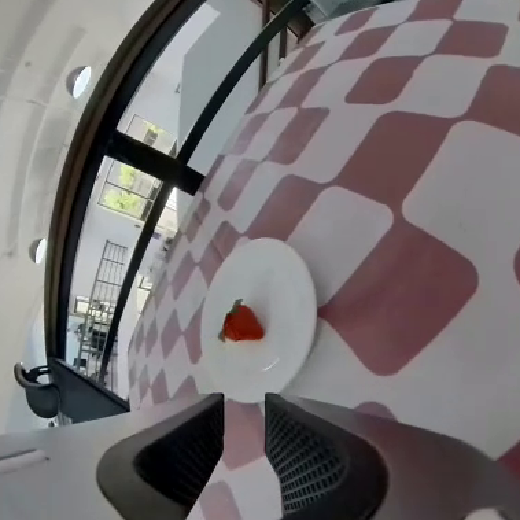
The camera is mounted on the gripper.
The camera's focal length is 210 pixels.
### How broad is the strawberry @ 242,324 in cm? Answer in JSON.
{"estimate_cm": 3.0}

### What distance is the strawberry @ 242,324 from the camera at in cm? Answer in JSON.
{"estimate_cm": 17.9}

